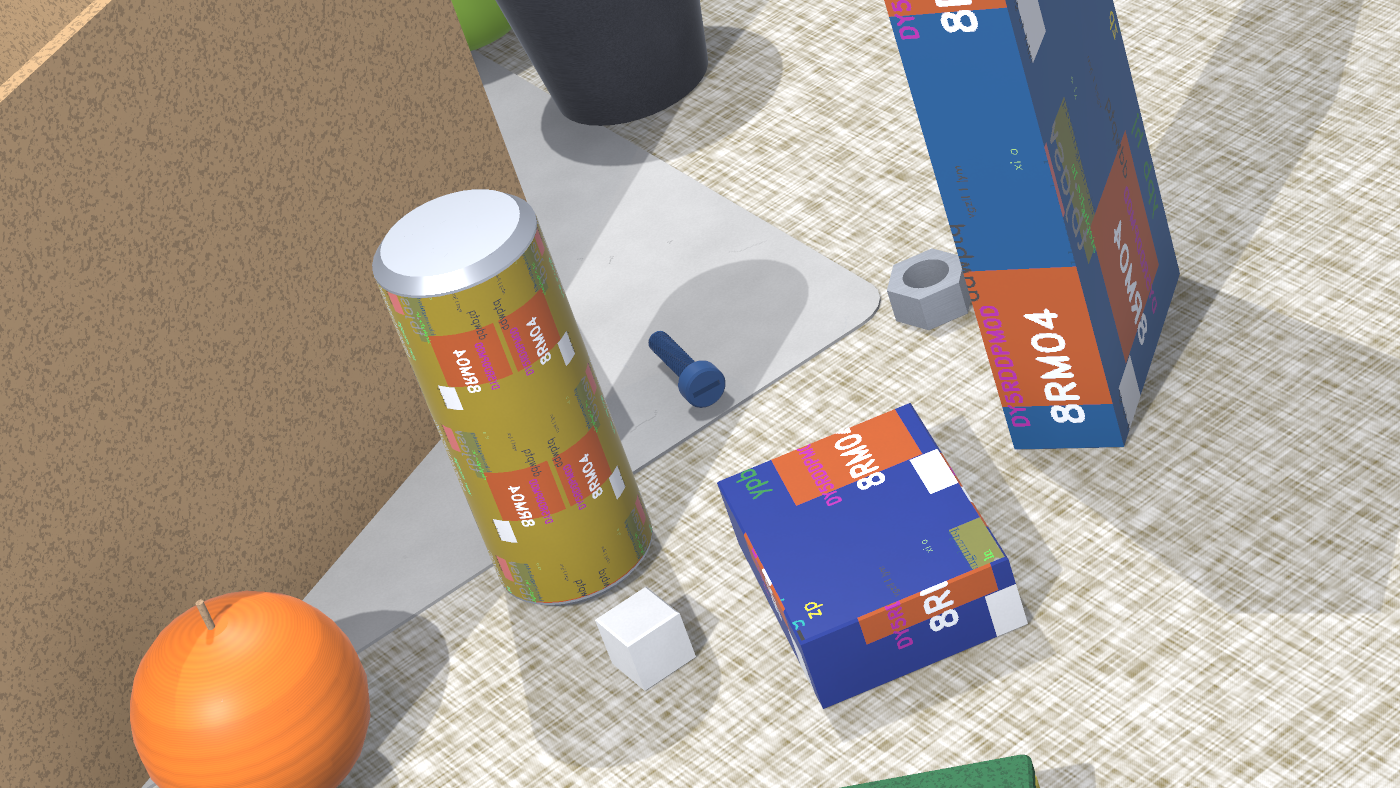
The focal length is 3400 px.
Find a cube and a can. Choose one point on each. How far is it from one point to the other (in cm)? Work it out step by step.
Cube: pixel (645, 638), depth ≈ 104.9 cm
Can: pixel (514, 395), depth ≈ 104.7 cm
Difference in the image plane ≈ 8.5 cm
Depth difference = 104.9 − 104.7 = 0.2 cm
Total distance = √(difference in the image plane² + depth difference²) = √(8.5² + 0.2²) = 8.5 cm
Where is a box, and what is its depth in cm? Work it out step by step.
Position in the image: (871, 555)
Opposite edges: (766, 597), (976, 509)
Size in the image = √((976 − 766)² + (597 − 509)²) = 228 px
True size ≈ 7.0 cm
Distance from the camera = focal length × true size ÷ size in the image = 3400 × 7.0 ÷ 228 = 104.4 cm
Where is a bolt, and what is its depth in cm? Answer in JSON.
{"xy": [691, 374], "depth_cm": 115.8}
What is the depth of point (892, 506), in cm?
105.1
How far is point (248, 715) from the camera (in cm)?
101.4
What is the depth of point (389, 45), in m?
1.149
